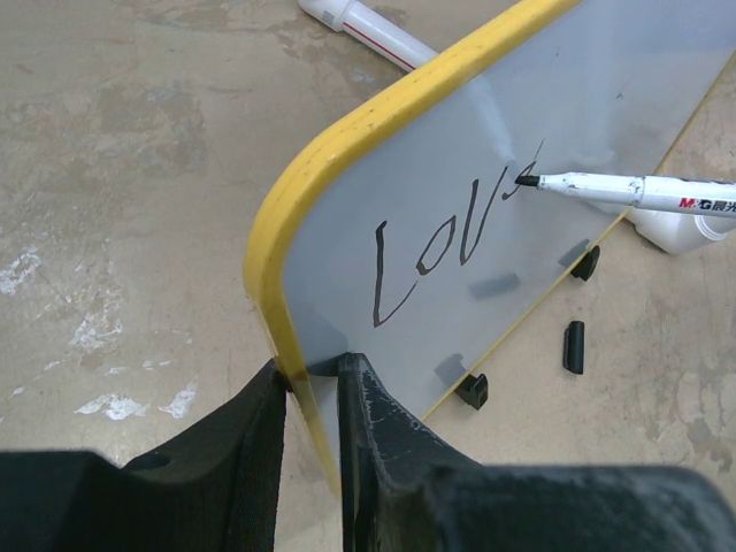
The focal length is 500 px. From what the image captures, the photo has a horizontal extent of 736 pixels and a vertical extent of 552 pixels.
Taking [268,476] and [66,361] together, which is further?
[66,361]

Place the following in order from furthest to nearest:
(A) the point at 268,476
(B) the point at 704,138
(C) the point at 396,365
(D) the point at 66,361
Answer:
(B) the point at 704,138, (D) the point at 66,361, (C) the point at 396,365, (A) the point at 268,476

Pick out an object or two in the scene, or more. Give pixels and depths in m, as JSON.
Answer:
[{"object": "whiteboard", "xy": [542, 127], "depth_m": 0.143}]

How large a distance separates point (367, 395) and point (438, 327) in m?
0.099

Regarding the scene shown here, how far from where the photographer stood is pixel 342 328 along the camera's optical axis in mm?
128

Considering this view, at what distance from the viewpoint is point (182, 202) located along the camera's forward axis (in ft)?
1.145

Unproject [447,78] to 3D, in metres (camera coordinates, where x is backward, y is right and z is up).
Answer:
(-0.092, 0.015, 0.036)

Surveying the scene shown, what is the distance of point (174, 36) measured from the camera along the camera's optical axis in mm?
385

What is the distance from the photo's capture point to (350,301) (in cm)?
12.2

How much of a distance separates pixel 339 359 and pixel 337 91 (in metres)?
0.327

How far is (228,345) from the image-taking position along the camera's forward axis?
1.084 ft

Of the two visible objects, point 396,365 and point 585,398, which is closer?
point 396,365

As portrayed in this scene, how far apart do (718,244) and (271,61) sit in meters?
0.442

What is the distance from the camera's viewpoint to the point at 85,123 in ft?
1.135

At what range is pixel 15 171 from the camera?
0.324 metres

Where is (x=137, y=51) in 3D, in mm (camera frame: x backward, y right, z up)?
(-373, -178, 174)

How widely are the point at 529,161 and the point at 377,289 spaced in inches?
2.58

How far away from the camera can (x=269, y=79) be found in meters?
0.397
